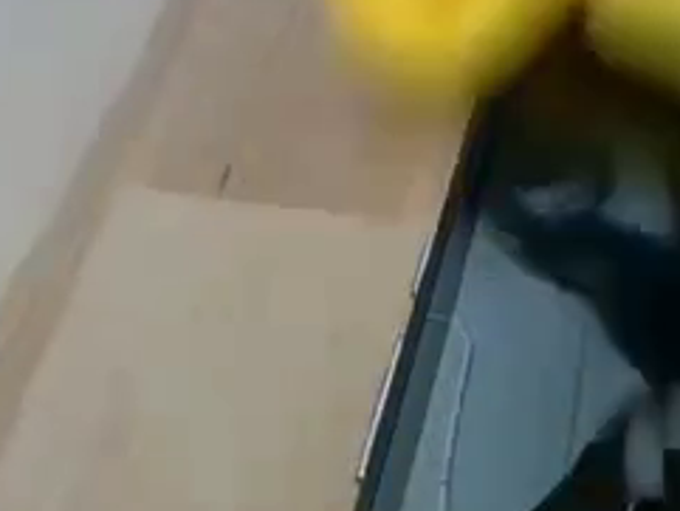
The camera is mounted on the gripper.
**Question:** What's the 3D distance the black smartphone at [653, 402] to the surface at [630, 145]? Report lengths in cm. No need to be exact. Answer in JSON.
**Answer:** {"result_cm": 4}

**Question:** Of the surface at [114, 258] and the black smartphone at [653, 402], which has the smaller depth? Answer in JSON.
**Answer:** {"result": "black smartphone at [653, 402]"}

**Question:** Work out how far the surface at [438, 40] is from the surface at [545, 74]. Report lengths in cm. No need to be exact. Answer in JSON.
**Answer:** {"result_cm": 2}

